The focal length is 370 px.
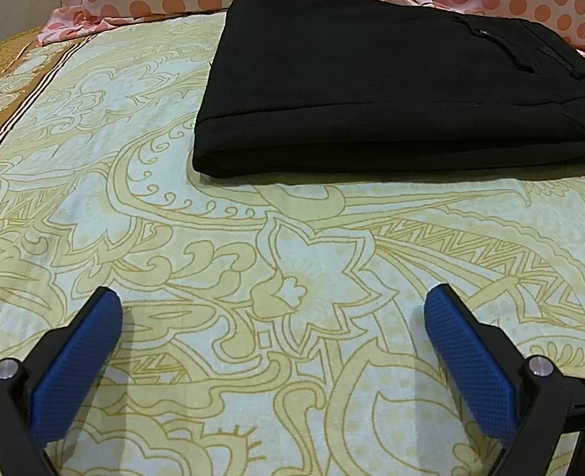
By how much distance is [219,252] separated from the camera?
0.131m

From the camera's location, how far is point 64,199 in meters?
0.145

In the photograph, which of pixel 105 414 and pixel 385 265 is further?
pixel 385 265

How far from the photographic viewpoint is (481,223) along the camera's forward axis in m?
0.143

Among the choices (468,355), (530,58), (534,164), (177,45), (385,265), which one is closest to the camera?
(468,355)

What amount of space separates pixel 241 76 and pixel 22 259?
0.141 meters

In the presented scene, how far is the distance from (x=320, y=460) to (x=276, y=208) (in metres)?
0.096

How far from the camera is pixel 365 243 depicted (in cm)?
13.6

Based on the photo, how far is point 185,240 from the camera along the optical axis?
0.133 meters

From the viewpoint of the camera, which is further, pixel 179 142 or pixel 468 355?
pixel 179 142

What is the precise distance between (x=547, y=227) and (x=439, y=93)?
3.52 inches

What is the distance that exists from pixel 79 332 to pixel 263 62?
0.551ft

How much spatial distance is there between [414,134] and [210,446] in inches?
5.51

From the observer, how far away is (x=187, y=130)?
0.597 ft

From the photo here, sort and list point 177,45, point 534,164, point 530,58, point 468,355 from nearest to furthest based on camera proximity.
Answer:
point 468,355, point 534,164, point 530,58, point 177,45

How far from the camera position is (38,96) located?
22.4cm

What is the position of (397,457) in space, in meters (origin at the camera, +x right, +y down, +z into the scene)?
(0.029, 0.062, 0.086)

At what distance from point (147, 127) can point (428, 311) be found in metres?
0.169

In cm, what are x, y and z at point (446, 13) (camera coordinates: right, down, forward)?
(15.8, -21.6, 28.6)

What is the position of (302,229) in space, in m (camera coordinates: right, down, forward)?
(0.004, -0.003, 0.139)

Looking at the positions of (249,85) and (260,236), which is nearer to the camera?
(260,236)

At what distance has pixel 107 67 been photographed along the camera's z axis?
249mm

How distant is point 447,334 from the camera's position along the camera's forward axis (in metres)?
0.096
